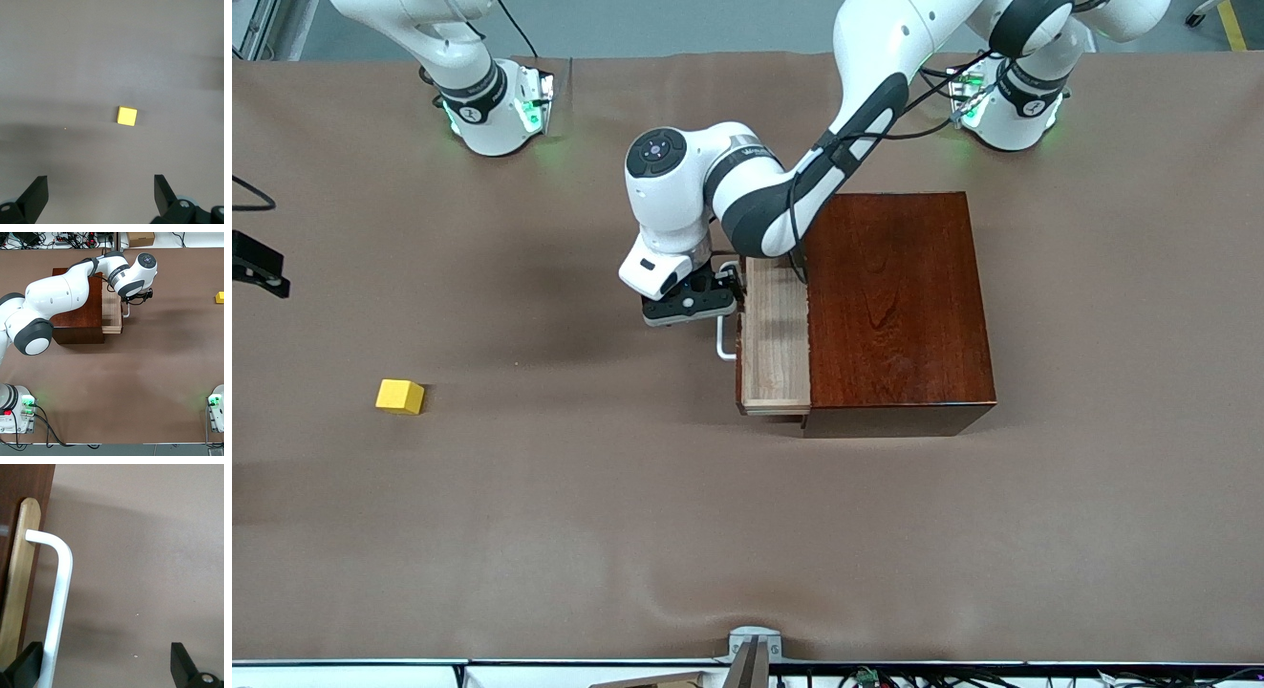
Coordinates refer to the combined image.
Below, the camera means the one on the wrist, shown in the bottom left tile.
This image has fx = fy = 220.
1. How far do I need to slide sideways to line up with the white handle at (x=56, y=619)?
Left: 3.1 centimetres.
